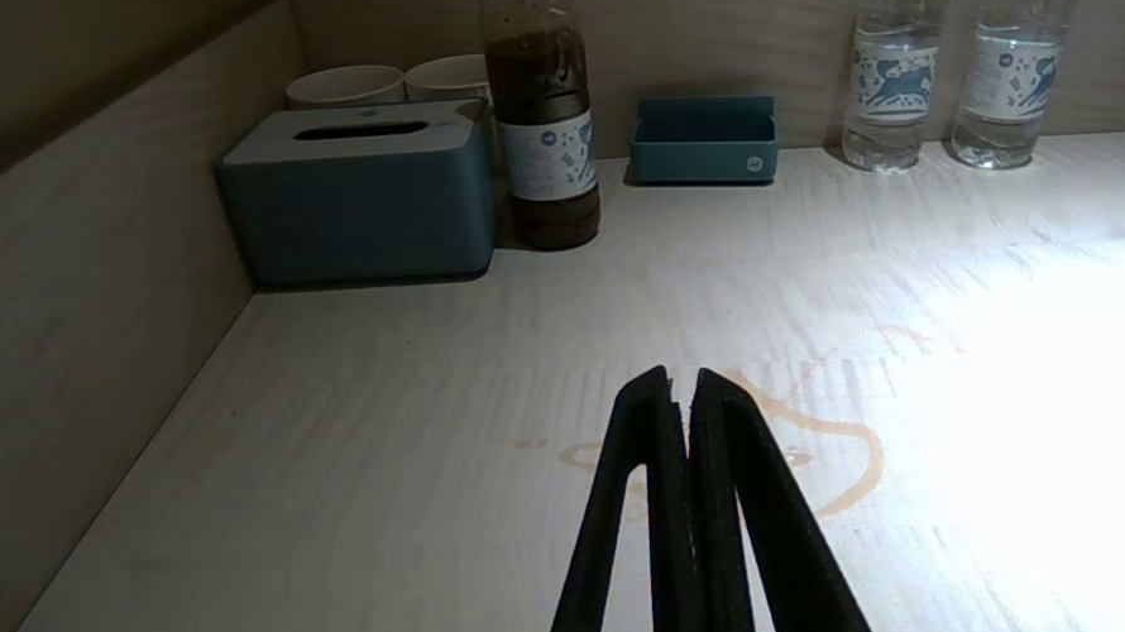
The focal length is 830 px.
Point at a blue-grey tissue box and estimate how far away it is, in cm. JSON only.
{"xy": [355, 186], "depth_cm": 51.5}
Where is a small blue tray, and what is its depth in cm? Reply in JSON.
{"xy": [703, 138], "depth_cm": 67.3}
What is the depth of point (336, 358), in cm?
49.7
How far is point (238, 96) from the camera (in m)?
0.547
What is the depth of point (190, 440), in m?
0.445
